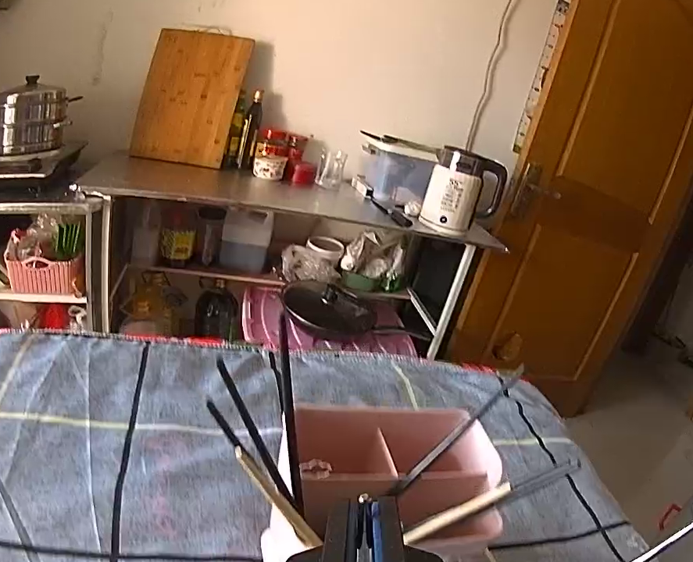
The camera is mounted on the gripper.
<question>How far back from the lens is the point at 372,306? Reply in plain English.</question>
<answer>Looking through the camera, the point at 372,306 is about 151.5 cm away.</answer>
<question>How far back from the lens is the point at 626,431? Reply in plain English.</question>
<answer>Looking through the camera, the point at 626,431 is about 201.6 cm away.</answer>
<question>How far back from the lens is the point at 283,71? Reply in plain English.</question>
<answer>Looking through the camera, the point at 283,71 is about 148.2 cm away.</answer>
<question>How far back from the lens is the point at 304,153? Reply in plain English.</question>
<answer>Looking through the camera, the point at 304,153 is about 159.9 cm away.</answer>
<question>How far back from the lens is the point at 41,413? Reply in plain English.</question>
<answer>Looking through the camera, the point at 41,413 is about 40.9 cm away.</answer>
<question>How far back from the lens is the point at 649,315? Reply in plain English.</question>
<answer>Looking through the camera, the point at 649,315 is about 290.7 cm away.</answer>
